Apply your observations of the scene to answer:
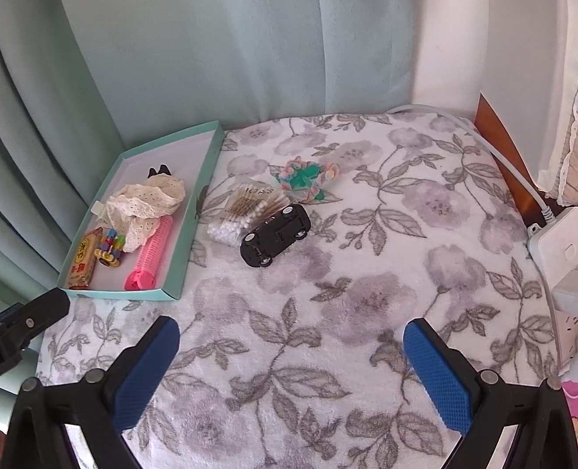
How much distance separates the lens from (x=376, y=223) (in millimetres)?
259

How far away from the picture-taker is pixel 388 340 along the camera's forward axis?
193 mm

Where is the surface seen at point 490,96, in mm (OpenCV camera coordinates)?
(272, -190, 254)

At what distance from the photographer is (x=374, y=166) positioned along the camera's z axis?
1.003 ft

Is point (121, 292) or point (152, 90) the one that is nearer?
point (121, 292)

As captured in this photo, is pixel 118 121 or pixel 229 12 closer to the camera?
pixel 229 12

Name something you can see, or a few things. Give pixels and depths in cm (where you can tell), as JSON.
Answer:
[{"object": "cable", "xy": [517, 171]}, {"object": "teal tray", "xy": [178, 277], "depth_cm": 26.4}, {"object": "black toy car", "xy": [275, 235], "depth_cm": 25.4}, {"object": "green-and-pink trinket", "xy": [306, 176], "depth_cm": 30.0}]

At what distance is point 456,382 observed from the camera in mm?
60

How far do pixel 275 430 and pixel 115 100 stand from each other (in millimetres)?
523

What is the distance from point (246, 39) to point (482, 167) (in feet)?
1.133

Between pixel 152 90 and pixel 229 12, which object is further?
pixel 152 90

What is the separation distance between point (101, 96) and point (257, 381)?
0.509 meters

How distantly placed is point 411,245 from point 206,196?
256mm

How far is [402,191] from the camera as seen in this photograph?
27.5cm

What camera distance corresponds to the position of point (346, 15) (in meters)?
0.236

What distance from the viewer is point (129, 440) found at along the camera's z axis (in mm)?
174

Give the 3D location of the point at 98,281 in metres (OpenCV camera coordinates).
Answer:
(-0.265, 0.063, 0.304)

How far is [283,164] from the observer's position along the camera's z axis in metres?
0.345
